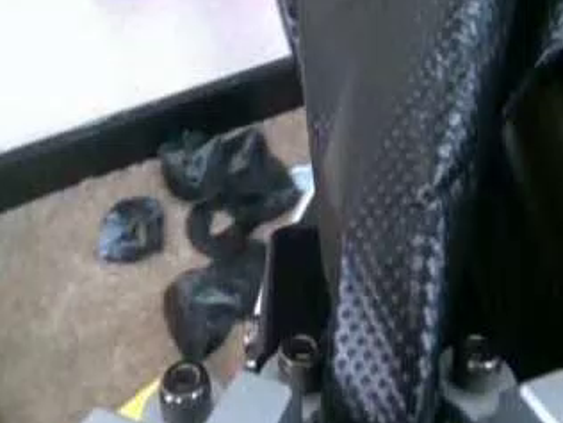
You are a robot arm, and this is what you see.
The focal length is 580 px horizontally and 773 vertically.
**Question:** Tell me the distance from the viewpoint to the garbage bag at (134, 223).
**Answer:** 21.1 inches.

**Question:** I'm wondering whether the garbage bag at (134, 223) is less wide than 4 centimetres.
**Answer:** Nope.

